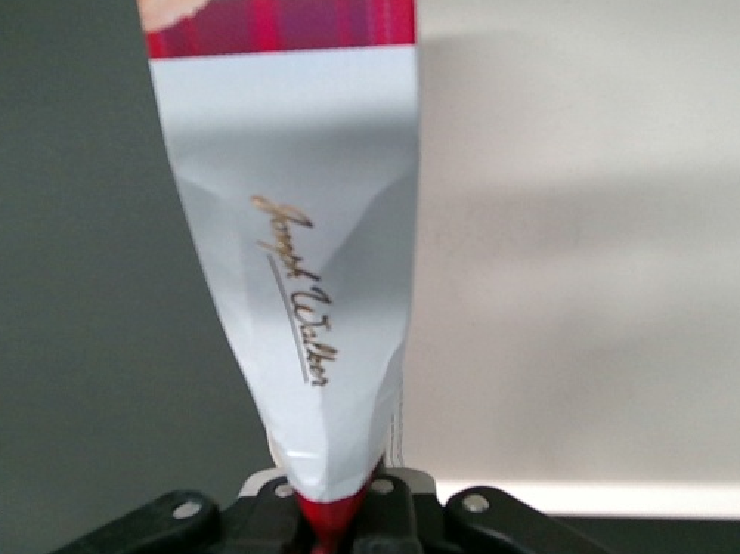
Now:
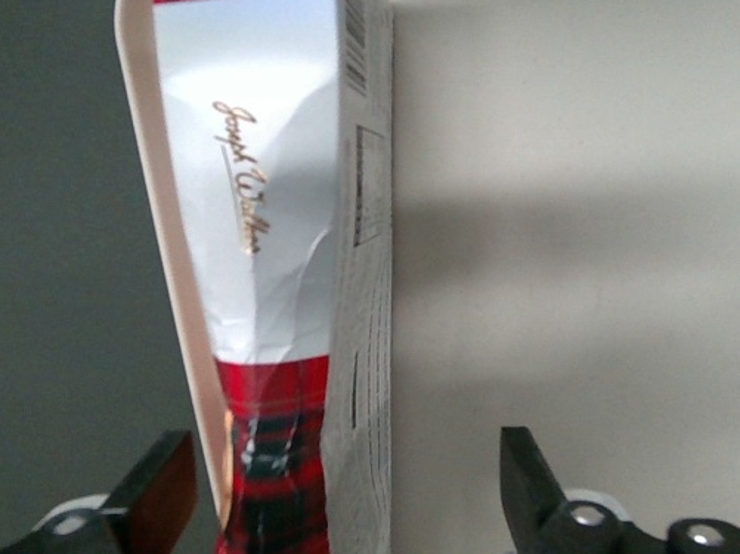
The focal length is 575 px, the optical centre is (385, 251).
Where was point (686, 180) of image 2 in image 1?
[633, 133]
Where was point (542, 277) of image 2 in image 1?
[519, 204]
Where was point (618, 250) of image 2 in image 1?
[578, 185]
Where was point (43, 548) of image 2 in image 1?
on the gripper
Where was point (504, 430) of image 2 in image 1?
on the gripper
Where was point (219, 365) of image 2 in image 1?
moved
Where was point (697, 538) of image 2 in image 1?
on the gripper
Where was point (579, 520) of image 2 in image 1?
on the gripper
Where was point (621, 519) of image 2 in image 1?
on the gripper
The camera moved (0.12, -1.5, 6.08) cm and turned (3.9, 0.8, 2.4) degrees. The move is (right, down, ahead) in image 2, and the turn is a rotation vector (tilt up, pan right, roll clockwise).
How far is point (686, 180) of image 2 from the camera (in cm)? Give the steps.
In image 1: (633, 133)
Lens distortion: small
With the camera's turn undone = (633, 133) rotated by (-3.9, -0.8, -2.4) degrees = (616, 164)
Parallax in x = 616 - 686 = -70 px
Pixels from centre = 616 - 385 = 231 px
Depth = (focal length * move right - pixels from centre * move ahead) / parallax = (575 * 0.12 - 231 * 6.08) / (-70) = (69 - 1404.48) / (-70) = -1335.48 / (-70) = 19.1 cm
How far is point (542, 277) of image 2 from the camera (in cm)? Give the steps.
In image 1: (519, 204)
Lens distortion: small
With the camera's turn undone = (519, 204) rotated by (-3.9, -0.8, -2.4) degrees = (509, 238)
Parallax in y = 238 - 277 = -39 px
Pixels from centre = 238 - 251 = -13 px
Depth = (focal length * move down - pixels from centre * move ahead) / parallax = (575 * (-1.5) - (-13) * 6.08) / (-39) = (-862.5 - (-79.04)) / (-39) = -783.46 / (-39) = 20.1 cm
